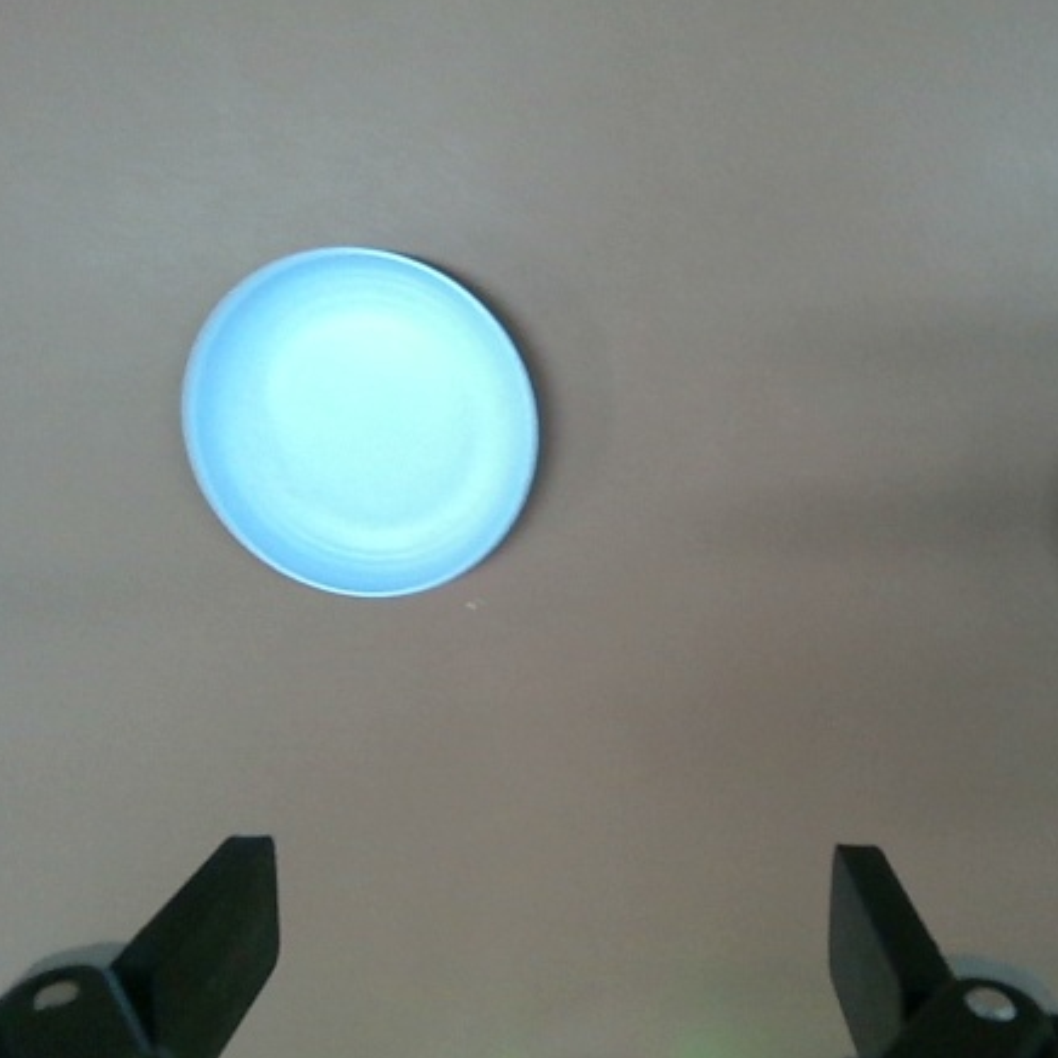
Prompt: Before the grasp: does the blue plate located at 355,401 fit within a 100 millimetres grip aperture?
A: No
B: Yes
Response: A

